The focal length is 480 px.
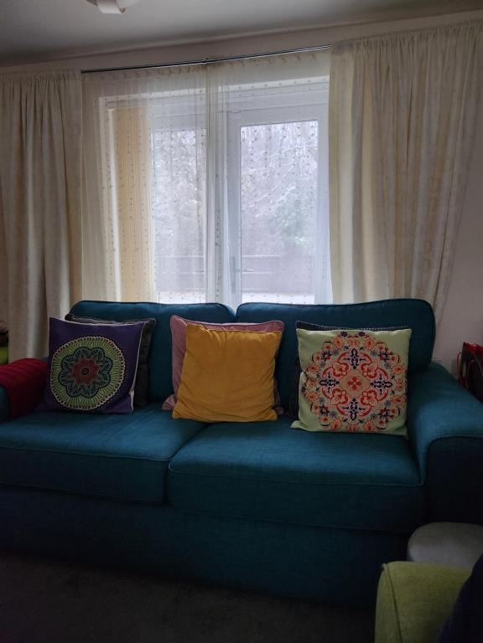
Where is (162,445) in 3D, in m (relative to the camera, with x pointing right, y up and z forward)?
(-0.30, -0.47, 1.82)

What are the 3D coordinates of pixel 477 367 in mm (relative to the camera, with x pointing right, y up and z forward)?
(1118, -216, 2277)

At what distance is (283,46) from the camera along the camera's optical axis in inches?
109

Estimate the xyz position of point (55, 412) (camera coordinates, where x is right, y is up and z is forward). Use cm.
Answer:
(-84, -41, 218)

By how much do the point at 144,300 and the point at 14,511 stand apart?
5.02 ft

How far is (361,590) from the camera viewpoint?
1.58m

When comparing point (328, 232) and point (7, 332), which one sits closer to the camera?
point (328, 232)

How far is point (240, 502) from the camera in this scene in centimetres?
163

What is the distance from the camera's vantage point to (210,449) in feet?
5.79

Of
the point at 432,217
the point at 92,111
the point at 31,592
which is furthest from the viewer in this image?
the point at 92,111

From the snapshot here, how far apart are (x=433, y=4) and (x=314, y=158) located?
95cm

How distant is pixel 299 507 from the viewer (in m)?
1.58

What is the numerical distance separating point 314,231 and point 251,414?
4.22ft

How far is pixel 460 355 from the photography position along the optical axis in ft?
8.29

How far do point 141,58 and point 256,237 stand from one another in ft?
4.42

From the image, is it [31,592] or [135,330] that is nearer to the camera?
[31,592]

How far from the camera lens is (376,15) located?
2.60 m

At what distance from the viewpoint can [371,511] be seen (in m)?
1.53

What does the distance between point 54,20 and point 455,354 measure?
9.58ft

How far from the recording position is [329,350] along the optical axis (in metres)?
1.99

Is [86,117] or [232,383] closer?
[232,383]

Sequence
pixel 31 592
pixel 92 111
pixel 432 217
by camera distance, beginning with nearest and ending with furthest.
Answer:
pixel 31 592
pixel 432 217
pixel 92 111

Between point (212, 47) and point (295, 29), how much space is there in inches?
19.8
